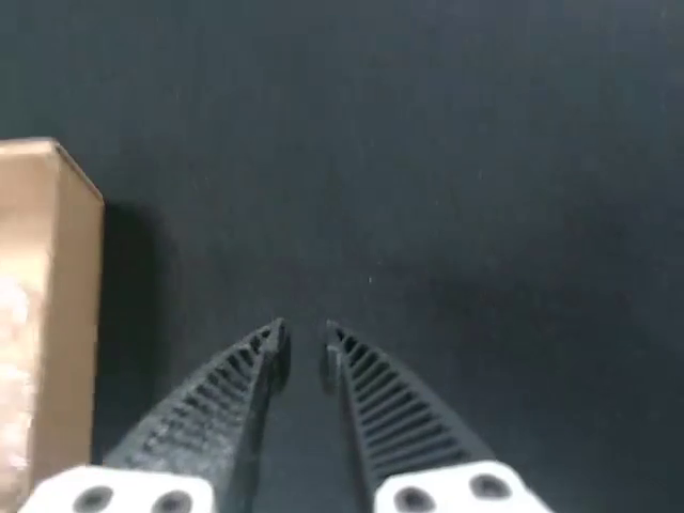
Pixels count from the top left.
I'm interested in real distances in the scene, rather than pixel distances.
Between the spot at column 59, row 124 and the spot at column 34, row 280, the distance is 94 millimetres.
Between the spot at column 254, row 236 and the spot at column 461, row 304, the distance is 105 millimetres.
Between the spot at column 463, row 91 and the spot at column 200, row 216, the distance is 161 millimetres.
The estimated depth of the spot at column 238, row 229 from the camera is 240 millimetres.
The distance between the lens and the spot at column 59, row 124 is 269 millimetres.
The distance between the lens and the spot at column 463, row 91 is 275 millimetres.
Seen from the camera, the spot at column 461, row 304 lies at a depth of 228 millimetres.
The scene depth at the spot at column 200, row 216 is 243 millimetres.
